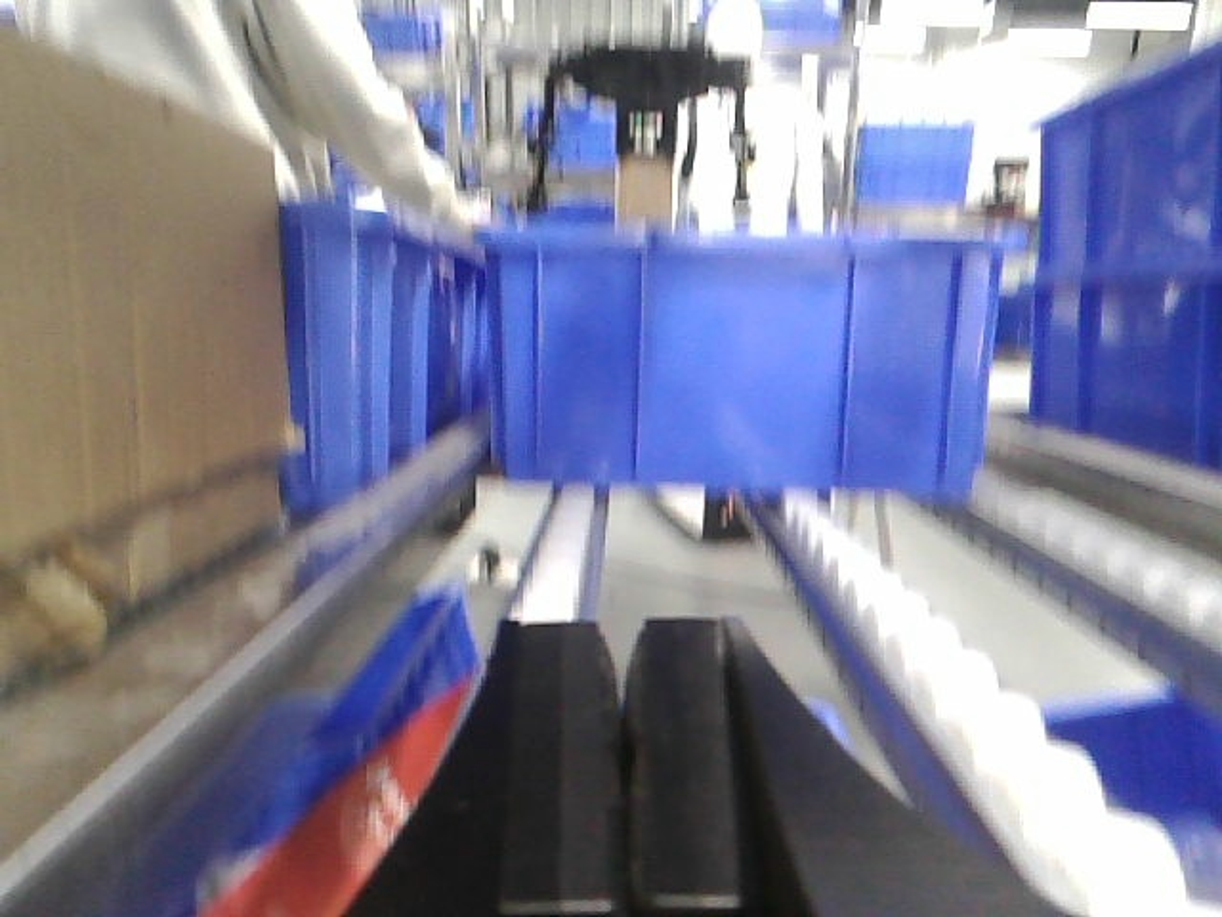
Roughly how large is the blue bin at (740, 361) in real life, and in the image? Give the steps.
Actual size ≈ 32.3 cm
Edge pixels: (494, 351), (986, 372)
Apparent size = √((986 - 494)² + (372 - 351)²) = 492 px
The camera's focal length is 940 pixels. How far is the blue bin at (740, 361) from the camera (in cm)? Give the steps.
Distance = focal length · actual size / apparent size = 940 · 32.3 / 492 = 61.7 cm
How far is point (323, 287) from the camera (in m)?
0.532
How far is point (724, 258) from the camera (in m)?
0.610
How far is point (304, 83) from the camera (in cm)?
101.1
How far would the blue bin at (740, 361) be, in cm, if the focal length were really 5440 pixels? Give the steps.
Distance = focal length · actual size / apparent size = 5440 · 32.3 / 492 = 357.1 cm
